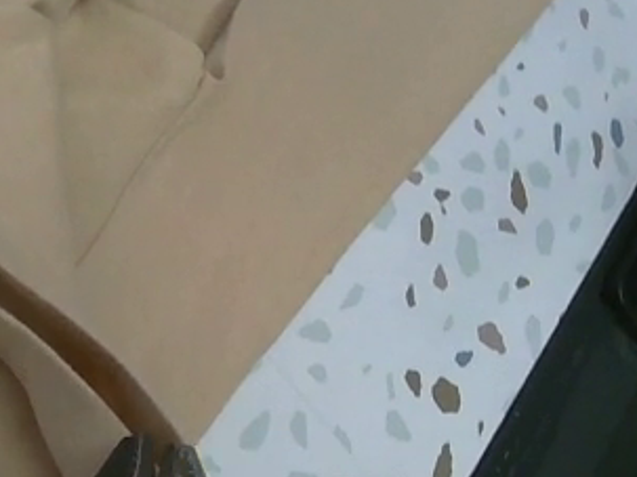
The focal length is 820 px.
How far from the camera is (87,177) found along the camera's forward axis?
0.872 feet

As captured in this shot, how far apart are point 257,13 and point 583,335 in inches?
9.21

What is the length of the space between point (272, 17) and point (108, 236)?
0.12m

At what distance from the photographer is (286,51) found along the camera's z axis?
335 millimetres

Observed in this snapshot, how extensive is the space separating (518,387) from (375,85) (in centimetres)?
15.7

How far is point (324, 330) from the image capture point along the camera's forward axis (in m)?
0.33

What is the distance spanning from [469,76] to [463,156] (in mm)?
40

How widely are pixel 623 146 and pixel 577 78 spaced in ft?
0.16

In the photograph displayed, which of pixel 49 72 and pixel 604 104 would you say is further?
pixel 604 104

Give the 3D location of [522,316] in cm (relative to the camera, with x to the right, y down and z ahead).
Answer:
(9.7, 3.8, 40.9)

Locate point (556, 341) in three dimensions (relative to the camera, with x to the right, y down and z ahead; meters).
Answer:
(0.116, 0.052, 0.421)

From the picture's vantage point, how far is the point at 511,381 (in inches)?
15.68

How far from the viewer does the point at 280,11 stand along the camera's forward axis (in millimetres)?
336

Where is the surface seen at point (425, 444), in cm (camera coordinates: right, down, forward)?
(4.6, 8.9, 35.6)

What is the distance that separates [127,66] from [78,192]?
46 mm

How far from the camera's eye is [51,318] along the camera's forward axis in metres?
0.22

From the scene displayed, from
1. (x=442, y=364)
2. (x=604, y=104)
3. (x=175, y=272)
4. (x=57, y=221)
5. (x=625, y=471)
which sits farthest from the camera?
(x=604, y=104)

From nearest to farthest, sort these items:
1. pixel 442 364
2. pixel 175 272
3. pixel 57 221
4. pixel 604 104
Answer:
pixel 57 221, pixel 175 272, pixel 442 364, pixel 604 104

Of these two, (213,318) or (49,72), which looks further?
(213,318)

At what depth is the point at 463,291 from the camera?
38.5 cm

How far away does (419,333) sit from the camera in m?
0.36

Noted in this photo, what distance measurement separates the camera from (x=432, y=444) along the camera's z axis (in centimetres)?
35.9

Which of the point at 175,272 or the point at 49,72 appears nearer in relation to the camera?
the point at 49,72
